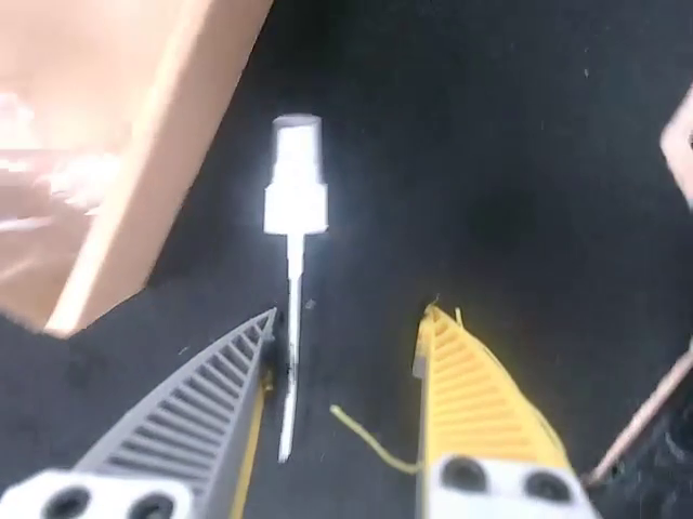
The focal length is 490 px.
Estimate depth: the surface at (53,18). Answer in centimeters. 21.6 cm
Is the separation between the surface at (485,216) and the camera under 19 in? Yes
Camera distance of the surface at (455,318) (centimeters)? 21.0 cm
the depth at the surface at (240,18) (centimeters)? 17.6 cm
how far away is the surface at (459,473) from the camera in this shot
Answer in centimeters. 8.0 cm
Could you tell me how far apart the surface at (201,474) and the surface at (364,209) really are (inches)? 5.6 in
